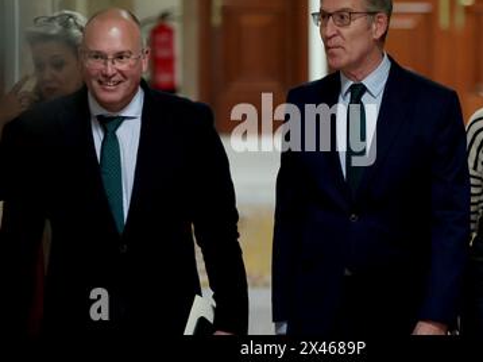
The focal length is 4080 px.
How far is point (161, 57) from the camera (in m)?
14.516
